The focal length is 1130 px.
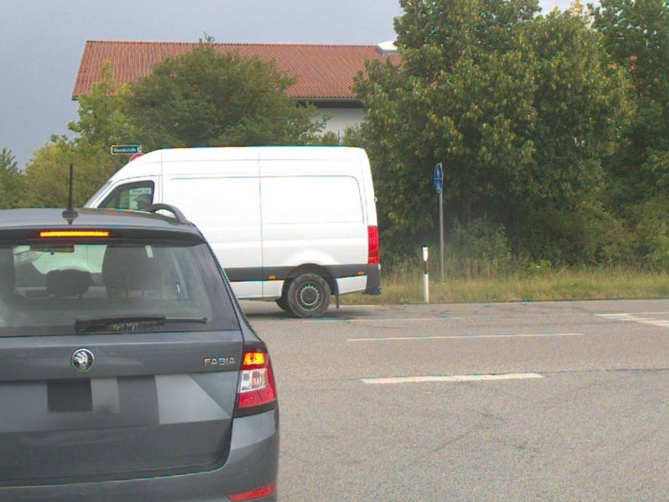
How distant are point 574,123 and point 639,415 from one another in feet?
74.9

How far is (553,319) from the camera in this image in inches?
674

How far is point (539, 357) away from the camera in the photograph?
38.3 feet

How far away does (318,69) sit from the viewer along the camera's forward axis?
5267cm

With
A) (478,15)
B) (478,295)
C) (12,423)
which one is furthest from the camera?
(478,15)

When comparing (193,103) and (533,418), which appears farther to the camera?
(193,103)

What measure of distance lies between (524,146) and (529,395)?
2002 centimetres

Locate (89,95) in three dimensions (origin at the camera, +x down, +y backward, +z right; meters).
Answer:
(-5.90, -44.65, -9.75)

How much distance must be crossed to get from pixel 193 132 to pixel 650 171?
1489 centimetres

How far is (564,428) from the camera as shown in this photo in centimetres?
791

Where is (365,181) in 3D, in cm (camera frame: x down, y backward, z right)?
(-106, -1808, 49)

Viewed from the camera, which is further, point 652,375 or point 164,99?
point 164,99

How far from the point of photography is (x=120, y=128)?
3940 cm

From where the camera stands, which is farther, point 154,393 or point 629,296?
point 629,296

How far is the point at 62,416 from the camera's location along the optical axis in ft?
13.1

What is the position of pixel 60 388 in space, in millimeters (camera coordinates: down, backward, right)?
(441, -3838, -925)

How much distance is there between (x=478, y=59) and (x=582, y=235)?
6675mm

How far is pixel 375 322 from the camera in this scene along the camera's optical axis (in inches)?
659

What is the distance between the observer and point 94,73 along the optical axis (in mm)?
49311

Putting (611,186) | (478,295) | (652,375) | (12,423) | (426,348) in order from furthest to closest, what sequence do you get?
(611,186) → (478,295) → (426,348) → (652,375) → (12,423)

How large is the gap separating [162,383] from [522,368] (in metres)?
7.11

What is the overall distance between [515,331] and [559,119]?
662 inches

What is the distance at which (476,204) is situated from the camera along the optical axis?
108 ft
